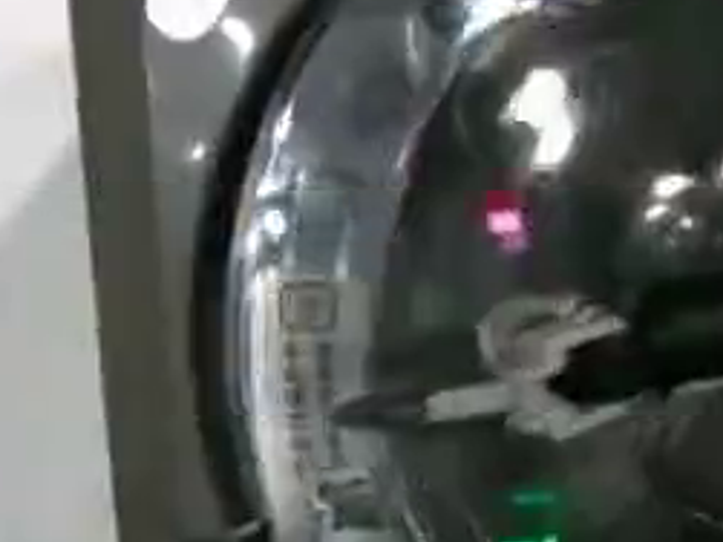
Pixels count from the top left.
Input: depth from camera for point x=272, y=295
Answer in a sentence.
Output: Point x=272, y=295 sits 53.3 centimetres from the camera.
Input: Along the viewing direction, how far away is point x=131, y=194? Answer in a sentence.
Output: Point x=131, y=194 appears at a camera distance of 53.7 centimetres.
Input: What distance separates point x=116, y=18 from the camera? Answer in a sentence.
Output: The range from the camera to point x=116, y=18 is 53.5 centimetres.
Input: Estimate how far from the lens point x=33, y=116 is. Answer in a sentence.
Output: The distance from the camera to point x=33, y=116 is 134.2 centimetres.
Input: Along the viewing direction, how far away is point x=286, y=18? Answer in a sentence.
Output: The photo places point x=286, y=18 at a depth of 53.1 centimetres.
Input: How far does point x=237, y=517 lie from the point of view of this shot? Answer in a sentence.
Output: The depth of point x=237, y=517 is 53.1 centimetres.
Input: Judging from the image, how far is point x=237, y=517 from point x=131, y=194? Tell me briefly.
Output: Straight-line distance, point x=237, y=517 to point x=131, y=194: 18.7 centimetres.
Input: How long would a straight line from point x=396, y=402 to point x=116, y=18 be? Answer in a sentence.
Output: A string stretched from point x=396, y=402 to point x=116, y=18 would measure 25.9 centimetres.
